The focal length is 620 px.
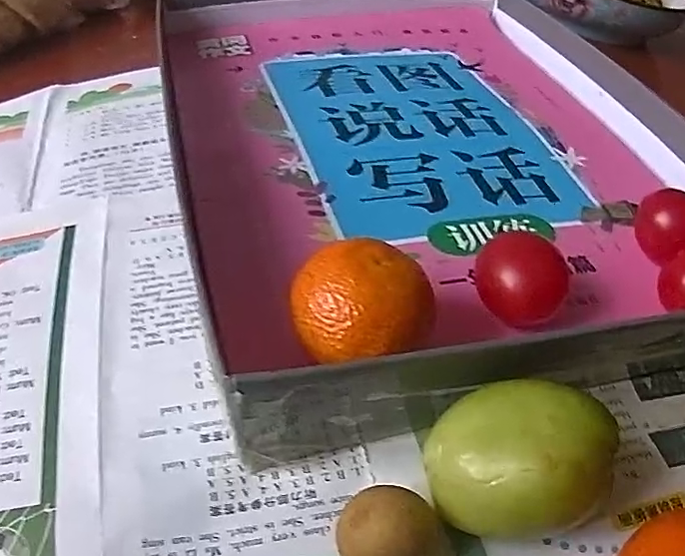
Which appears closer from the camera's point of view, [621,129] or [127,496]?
[127,496]

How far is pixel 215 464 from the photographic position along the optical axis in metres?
0.16

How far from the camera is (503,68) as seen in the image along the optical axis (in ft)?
1.14

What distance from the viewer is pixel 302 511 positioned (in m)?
0.15

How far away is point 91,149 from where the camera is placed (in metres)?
0.28

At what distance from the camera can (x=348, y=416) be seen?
15.4 centimetres

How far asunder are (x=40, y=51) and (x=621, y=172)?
382 millimetres

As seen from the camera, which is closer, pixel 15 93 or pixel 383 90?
pixel 383 90

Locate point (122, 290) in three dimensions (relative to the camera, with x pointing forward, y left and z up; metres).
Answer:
(0.211, 0.078, -0.002)

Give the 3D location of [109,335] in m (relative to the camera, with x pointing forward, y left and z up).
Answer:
(0.196, 0.078, -0.017)

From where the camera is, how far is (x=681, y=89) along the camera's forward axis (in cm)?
40.7

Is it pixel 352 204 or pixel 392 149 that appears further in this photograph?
pixel 392 149

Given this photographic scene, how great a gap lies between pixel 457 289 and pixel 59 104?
0.843 feet

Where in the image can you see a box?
(486, 369)

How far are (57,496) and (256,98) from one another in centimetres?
21.1

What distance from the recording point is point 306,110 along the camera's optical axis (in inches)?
11.38

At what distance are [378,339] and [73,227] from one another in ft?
0.50

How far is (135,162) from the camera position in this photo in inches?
10.80
